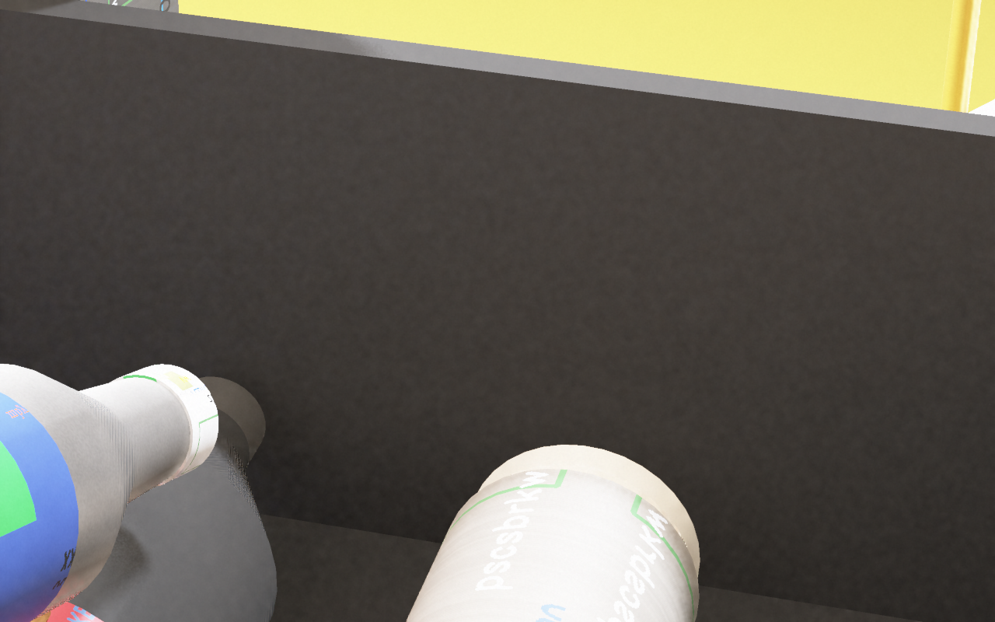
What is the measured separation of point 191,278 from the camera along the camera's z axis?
858mm

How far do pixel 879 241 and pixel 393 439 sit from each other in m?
0.171

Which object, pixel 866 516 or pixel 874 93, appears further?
pixel 874 93

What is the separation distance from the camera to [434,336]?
847mm

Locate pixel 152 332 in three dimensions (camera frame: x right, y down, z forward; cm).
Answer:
(-10.8, 0.7, 87.1)

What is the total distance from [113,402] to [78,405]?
49mm

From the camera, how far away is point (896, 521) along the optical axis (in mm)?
839

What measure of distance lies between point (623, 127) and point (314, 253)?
0.109 metres

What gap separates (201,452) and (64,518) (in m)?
0.116

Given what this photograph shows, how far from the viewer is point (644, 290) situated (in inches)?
32.32

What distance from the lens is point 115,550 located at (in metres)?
0.730

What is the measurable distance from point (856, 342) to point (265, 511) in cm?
20.6

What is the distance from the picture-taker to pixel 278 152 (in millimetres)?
828

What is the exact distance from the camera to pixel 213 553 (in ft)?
2.474

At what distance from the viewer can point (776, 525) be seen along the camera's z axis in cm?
85.0

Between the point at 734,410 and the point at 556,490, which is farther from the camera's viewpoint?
the point at 734,410

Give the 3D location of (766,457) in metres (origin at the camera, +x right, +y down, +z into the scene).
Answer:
(0.081, 0.044, 0.839)

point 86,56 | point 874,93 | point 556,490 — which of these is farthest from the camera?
point 874,93

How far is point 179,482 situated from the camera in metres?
0.762

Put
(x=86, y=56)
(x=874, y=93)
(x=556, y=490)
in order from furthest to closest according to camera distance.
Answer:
1. (x=874, y=93)
2. (x=86, y=56)
3. (x=556, y=490)

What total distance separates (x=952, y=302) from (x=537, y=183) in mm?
125

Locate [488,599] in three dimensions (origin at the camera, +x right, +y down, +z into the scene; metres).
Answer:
(-0.002, 0.076, 0.732)

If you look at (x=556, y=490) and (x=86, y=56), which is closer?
(x=556, y=490)
